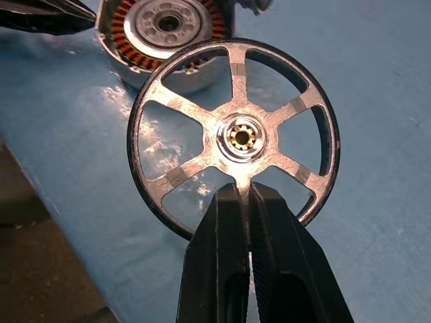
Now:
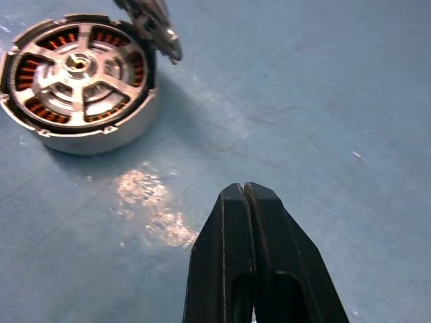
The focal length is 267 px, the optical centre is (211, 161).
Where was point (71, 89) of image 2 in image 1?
[152, 34]
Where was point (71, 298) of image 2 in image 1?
[144, 217]
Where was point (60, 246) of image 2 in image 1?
hidden
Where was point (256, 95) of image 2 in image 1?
[315, 57]
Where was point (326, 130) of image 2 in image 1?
[382, 96]
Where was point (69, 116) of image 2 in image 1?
[149, 59]
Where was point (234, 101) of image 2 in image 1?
hidden
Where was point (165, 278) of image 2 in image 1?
hidden
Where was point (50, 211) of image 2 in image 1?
[126, 144]
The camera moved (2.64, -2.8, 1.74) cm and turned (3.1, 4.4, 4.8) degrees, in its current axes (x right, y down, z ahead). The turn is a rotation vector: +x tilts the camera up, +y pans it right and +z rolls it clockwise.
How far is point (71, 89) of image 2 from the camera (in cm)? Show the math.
Match in image 1: (152, 34)
Lens distortion: small
Corrected for the turn = (152, 34) rotated by (-3.1, -4.4, -4.8) degrees = (122, 55)
Shift in x = 122 − 71 = 51 px
Pixels from centre = 122 − 211 = -89 px
Depth = (focal length × move right − pixels from centre × move ahead) / shift = (267 × 2.64 − (-89) × 1.74) / 51 = (704.88 − (-154.86)) / 51 = 859.74 / 51 = 16.9 cm
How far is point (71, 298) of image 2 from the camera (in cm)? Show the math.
Match in image 1: (144, 217)
Lens distortion: small
Corrected for the turn = (144, 217) rotated by (-3.1, -4.4, -4.8) degrees = (126, 240)
Shift in y = 240 − 298 = -58 px
Pixels from centre = 240 − 161 = 79 px
Depth = (focal length × move down − pixels from centre × move ahead) / shift = (267 × (-2.8) − 79 × 1.74) / (-58) = (-747.6 − 137.46) / (-58) = -885.06 / (-58) = 15.3 cm
